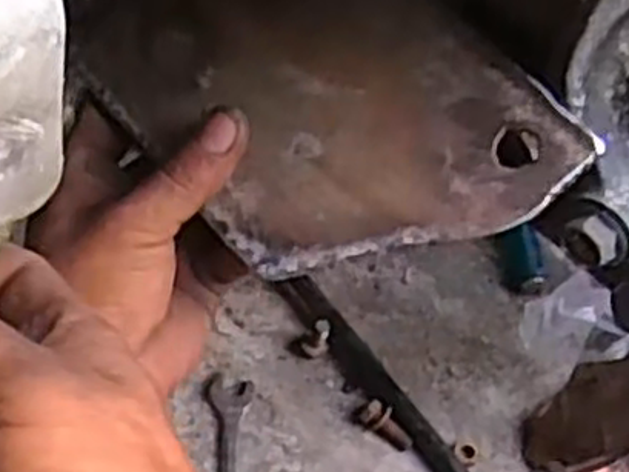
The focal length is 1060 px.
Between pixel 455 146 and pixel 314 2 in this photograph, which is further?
pixel 314 2

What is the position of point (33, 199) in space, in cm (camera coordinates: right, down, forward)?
(-7.0, -0.9, 26.1)

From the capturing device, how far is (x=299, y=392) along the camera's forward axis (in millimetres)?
827

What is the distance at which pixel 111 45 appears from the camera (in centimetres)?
43.8

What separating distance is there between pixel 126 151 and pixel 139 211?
2.69 inches

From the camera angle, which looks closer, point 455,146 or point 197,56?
point 455,146

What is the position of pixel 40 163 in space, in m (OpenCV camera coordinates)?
(-0.065, -0.017, 0.250)

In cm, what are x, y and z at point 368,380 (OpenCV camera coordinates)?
(4.1, 11.2, 81.9)

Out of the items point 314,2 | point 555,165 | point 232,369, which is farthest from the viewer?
point 232,369

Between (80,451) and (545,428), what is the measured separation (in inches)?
24.01

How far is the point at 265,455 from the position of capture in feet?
2.560

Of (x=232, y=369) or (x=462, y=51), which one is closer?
(x=462, y=51)

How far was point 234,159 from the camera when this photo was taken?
1.289 ft

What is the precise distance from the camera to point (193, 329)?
41.2 cm

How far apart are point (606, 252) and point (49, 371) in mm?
203

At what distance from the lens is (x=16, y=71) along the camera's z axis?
218 mm

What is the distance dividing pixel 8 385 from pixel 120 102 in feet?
0.642

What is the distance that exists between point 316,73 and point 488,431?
49.3 cm

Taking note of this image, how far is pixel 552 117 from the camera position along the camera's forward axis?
371mm

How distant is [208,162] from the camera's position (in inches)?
15.35

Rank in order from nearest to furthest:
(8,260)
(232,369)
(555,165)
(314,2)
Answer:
(8,260) → (555,165) → (314,2) → (232,369)

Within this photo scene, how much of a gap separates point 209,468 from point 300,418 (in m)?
0.083

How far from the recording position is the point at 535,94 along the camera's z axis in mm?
375
